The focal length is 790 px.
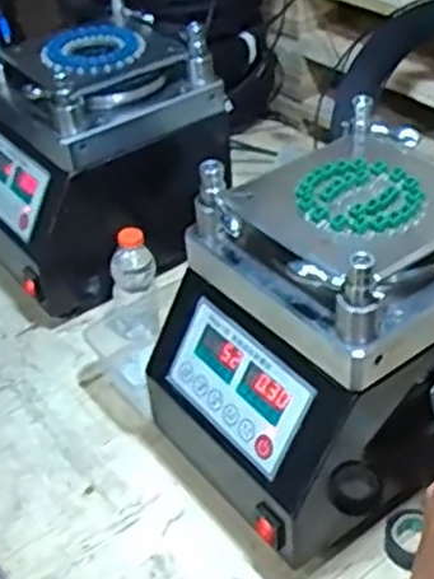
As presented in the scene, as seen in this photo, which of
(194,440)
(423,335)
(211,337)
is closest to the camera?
(423,335)

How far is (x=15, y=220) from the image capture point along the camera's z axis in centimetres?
93.5

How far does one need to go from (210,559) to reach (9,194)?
1.639 feet

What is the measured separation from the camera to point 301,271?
0.584 metres

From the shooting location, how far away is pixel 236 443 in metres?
0.655

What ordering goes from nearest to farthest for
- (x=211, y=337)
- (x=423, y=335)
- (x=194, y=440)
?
(x=423, y=335)
(x=211, y=337)
(x=194, y=440)

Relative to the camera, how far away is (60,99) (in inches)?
33.01

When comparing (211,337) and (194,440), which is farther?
(194,440)

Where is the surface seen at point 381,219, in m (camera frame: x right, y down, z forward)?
(0.130, -0.055, 0.617)

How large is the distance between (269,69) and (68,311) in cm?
56.6

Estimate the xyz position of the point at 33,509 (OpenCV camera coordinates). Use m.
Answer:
(-0.175, 0.211, 0.756)

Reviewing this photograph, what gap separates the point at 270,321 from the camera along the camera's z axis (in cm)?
61.9

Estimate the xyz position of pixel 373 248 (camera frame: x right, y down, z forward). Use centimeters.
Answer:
(12.0, -3.1, 59.7)

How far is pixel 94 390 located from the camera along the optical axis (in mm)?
876

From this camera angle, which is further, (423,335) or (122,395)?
(122,395)

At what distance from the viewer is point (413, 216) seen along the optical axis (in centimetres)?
62.0

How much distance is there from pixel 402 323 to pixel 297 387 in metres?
0.098

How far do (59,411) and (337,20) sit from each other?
0.885 metres

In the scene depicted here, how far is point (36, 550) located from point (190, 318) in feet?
0.837

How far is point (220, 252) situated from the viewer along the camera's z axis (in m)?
0.684

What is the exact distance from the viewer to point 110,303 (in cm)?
95.7

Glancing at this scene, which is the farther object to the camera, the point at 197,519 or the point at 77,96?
the point at 77,96

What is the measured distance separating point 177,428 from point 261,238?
0.258 metres
